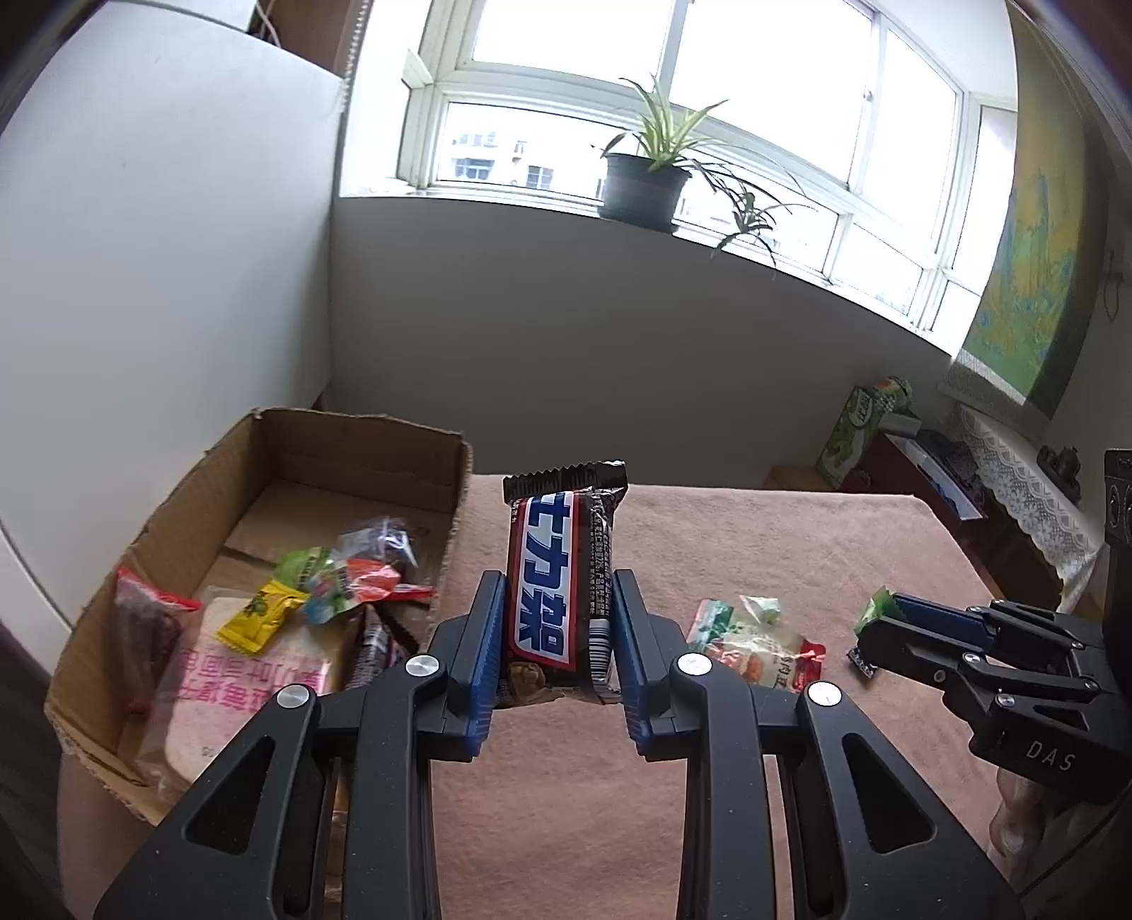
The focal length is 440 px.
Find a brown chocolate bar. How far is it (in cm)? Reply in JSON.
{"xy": [563, 587], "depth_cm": 10.2}
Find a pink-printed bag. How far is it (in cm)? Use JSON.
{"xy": [248, 679], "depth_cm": 12.6}
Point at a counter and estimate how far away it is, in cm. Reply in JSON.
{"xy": [779, 566], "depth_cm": 30.9}
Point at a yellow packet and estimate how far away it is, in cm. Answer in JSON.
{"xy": [255, 612], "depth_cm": 15.3}
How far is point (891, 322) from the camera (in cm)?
74.7
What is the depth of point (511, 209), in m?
0.568
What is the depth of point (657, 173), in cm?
55.2
